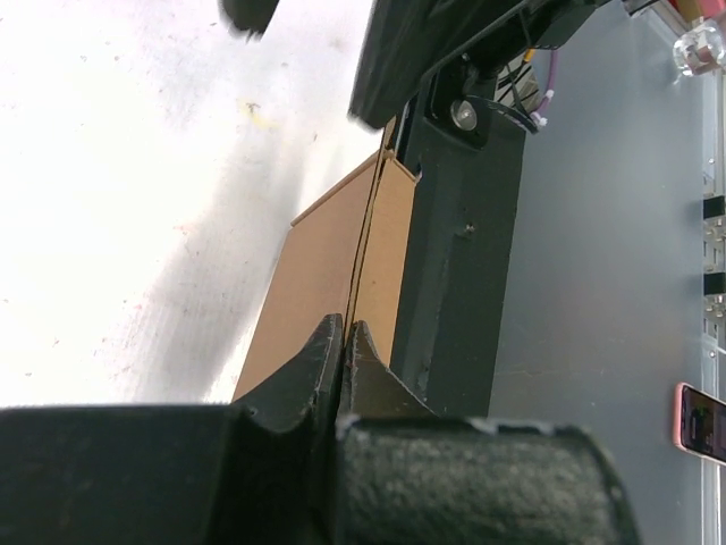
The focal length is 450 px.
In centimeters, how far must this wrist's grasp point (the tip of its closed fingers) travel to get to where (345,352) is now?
3.5

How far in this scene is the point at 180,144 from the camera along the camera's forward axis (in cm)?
27.8

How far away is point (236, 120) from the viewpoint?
0.299 metres

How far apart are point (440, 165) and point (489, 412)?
216mm

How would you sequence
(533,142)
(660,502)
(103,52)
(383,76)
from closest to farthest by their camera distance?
(383,76) → (103,52) → (533,142) → (660,502)

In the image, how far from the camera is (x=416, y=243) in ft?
1.185

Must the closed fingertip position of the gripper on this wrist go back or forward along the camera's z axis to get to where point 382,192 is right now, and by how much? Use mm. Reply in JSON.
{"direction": "forward", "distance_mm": 42}

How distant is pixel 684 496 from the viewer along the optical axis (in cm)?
52.1

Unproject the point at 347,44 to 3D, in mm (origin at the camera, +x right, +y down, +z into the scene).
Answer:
(-10, -186, 354)

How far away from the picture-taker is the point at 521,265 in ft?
1.384

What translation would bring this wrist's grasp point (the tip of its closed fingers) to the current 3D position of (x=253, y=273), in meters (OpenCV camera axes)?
(-0.065, -0.020, 0.142)

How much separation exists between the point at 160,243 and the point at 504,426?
268 mm

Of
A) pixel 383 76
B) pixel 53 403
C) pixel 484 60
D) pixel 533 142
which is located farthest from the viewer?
pixel 533 142

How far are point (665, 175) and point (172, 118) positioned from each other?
24.44 inches

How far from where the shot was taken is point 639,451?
0.486 m

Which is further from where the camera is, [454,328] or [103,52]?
[454,328]

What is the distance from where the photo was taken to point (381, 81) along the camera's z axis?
0.455 feet

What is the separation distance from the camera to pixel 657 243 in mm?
563

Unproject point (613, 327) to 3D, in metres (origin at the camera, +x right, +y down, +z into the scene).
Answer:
(0.279, 0.055, 0.488)

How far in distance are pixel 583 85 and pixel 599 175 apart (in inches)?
4.31

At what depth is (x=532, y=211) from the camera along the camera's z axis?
0.441m

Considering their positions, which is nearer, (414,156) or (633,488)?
(414,156)

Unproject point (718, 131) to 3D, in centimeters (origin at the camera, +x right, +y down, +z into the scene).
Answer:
(57.5, -23.5, 70.9)

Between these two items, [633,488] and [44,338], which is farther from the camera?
[633,488]

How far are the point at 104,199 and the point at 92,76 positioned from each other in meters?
0.074

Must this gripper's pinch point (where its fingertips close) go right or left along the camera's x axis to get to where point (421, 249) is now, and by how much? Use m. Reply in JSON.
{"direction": "right", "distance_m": 0.054}
